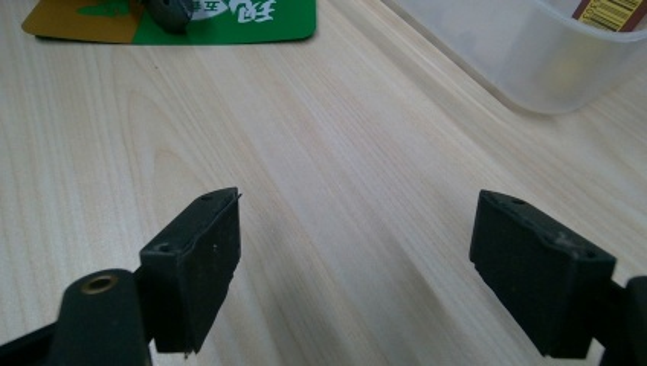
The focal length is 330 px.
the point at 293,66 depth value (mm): 180
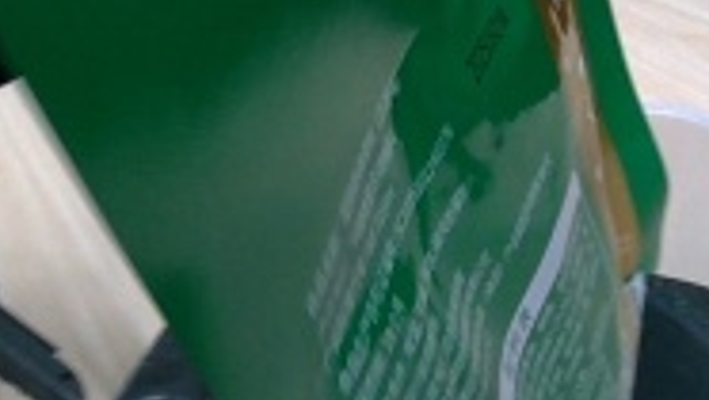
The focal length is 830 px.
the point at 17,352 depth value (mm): 240
